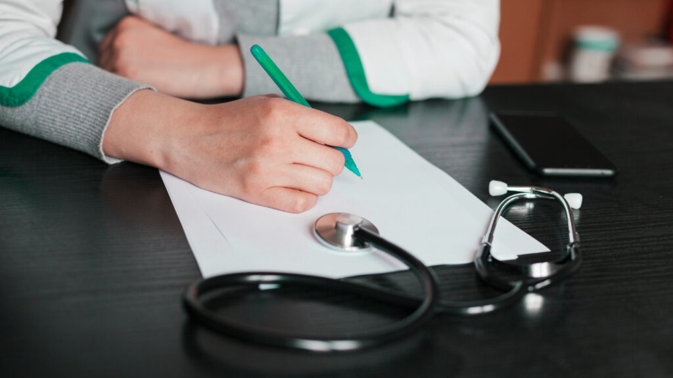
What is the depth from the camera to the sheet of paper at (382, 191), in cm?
42.3
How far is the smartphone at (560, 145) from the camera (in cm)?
59.9
